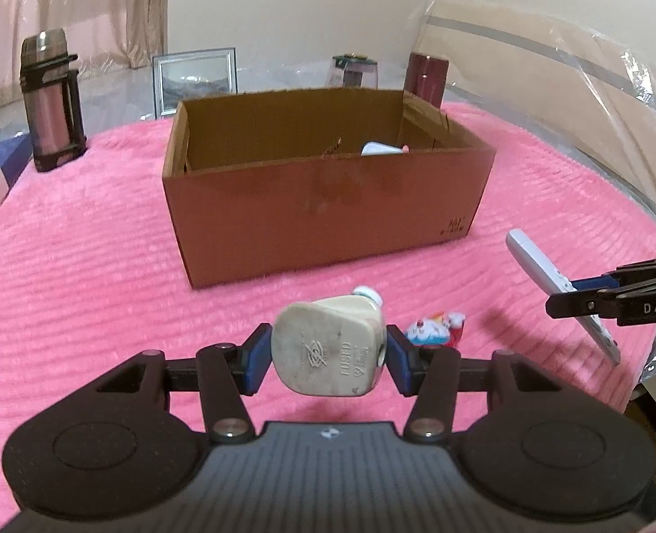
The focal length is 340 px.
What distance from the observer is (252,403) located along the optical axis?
0.760 feet

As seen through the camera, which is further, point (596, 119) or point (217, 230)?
point (596, 119)

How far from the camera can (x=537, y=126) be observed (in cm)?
101.8

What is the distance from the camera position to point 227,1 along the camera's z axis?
3.149 ft

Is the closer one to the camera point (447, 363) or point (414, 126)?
point (447, 363)

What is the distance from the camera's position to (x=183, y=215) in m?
0.25

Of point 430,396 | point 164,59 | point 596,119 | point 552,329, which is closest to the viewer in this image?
point 430,396

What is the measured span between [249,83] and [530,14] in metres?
1.17

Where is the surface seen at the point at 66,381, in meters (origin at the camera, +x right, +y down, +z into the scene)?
(-0.223, 0.102, 0.210)

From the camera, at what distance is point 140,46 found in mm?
1355

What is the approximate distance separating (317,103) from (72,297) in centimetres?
39.3

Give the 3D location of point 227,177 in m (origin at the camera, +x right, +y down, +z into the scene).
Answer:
(-0.077, -0.068, 0.242)

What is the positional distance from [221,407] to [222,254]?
0.789 ft

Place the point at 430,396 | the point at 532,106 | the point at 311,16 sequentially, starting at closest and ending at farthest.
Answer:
the point at 430,396, the point at 532,106, the point at 311,16

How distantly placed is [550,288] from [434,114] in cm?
29.0

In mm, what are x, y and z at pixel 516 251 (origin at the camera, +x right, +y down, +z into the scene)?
(148, -10, 234)

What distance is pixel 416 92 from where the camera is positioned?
0.78 meters

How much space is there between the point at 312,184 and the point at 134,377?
220 millimetres

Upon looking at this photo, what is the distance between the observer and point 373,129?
0.48 m

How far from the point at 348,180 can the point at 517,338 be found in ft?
0.74

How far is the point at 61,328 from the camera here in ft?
0.81

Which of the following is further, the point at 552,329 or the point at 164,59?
the point at 164,59

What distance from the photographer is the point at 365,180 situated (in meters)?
0.29
